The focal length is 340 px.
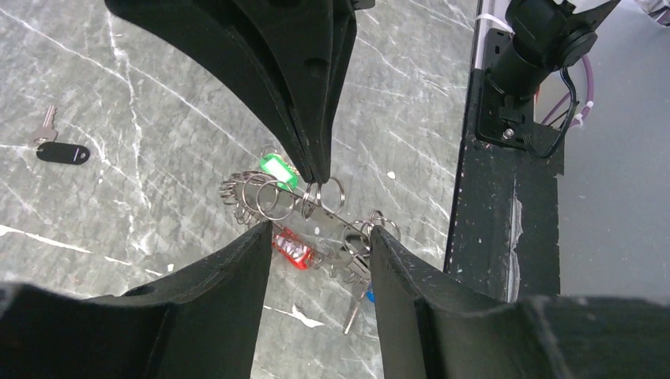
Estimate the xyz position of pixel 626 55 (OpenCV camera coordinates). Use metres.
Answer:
(0.441, -0.205, 0.509)

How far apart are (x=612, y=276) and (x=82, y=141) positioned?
58.2cm

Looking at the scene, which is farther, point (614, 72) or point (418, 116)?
point (614, 72)

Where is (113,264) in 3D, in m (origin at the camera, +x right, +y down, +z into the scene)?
(-0.205, 0.068, 0.314)

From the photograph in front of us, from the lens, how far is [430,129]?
0.42 metres

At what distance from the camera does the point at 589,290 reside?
1.135ft

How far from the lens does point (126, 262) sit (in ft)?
1.03

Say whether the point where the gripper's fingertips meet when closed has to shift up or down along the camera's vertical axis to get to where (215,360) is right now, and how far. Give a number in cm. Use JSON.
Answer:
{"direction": "down", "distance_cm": 2.2}

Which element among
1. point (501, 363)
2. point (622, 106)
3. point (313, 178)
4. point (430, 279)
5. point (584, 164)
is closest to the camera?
point (501, 363)

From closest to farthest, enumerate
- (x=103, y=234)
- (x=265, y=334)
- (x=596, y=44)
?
(x=265, y=334)
(x=103, y=234)
(x=596, y=44)

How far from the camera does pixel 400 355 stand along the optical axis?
0.266 feet

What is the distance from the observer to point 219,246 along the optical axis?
0.33 m

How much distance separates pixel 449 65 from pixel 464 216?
22.3cm

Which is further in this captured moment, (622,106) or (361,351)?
(622,106)

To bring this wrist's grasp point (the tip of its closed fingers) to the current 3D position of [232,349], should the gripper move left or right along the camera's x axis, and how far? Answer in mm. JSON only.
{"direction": "left", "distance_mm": 21}

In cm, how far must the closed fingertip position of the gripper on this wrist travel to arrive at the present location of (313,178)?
3.2

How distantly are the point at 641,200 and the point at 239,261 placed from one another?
1.626 feet

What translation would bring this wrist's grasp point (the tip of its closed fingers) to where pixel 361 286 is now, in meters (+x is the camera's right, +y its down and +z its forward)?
(0.032, 0.073, 0.178)

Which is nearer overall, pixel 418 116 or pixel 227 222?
pixel 227 222

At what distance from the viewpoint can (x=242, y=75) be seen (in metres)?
0.11

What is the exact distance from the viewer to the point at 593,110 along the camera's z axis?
453 millimetres

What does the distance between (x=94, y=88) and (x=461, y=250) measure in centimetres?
45.0

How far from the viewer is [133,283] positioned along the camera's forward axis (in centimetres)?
30.9

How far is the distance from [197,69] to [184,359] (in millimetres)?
423

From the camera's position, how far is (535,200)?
384mm

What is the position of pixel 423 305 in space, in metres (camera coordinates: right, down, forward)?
(0.017, 0.022, 0.066)

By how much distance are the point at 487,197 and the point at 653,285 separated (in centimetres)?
19.1
